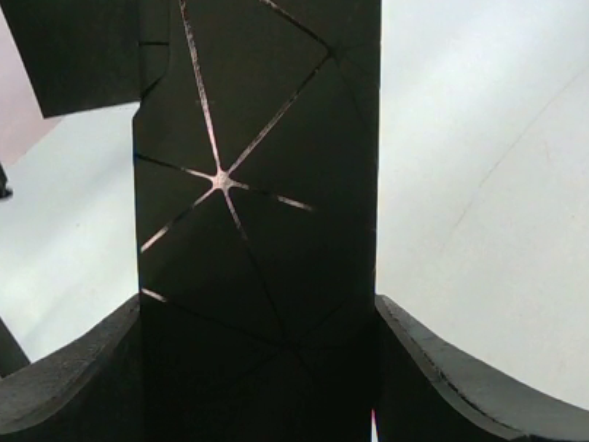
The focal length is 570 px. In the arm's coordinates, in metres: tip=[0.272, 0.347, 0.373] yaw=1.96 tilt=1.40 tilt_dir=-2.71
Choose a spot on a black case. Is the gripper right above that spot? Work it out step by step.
Black case: at (260, 178)
Where the gripper would land: (261, 304)
Error right in the image ≈ 0.011 m
Error up in the image ≈ 0.013 m
Image right, in the arm's axes = (cos(yaw), sin(yaw)) = (cos(1.96), sin(1.96)) = (-0.379, 0.925)
Image up, in the arm's axes = (-sin(yaw), cos(yaw)) = (-0.925, -0.379)
Move = error right · image right + error up · image up = 0.011 · (-0.379, 0.925) + 0.013 · (-0.925, -0.379) = (-0.016, 0.005) m
New position = tip + move = (0.272, 0.347) + (-0.016, 0.005) = (0.256, 0.352) m
Length of the move = √((-0.016)² + 0.005²) = 0.017 m
Lined up (within 0.02 m)? 0.017 < 0.02, so yes
